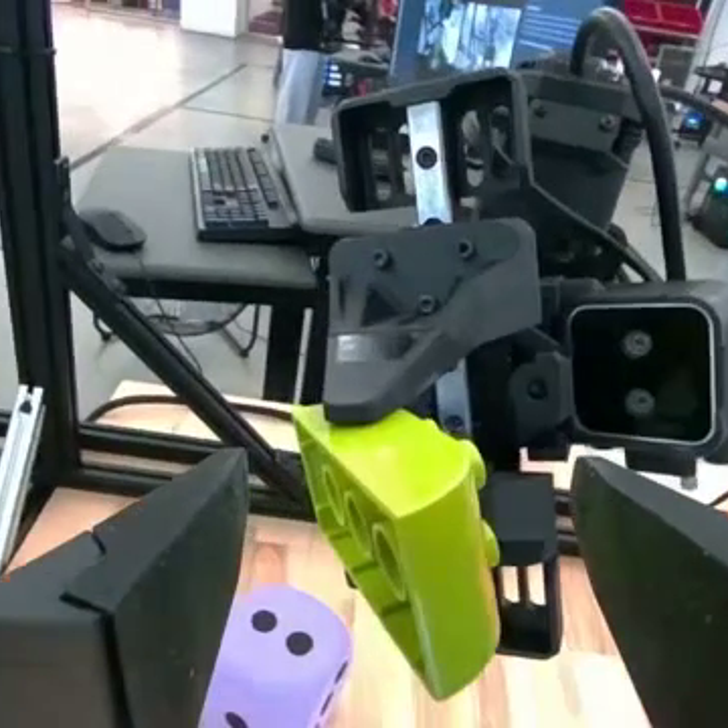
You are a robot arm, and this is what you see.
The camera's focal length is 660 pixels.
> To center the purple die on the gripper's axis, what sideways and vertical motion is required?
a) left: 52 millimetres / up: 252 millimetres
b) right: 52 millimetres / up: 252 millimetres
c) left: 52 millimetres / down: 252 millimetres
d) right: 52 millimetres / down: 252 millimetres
c
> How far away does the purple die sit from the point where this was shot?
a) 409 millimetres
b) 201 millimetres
a
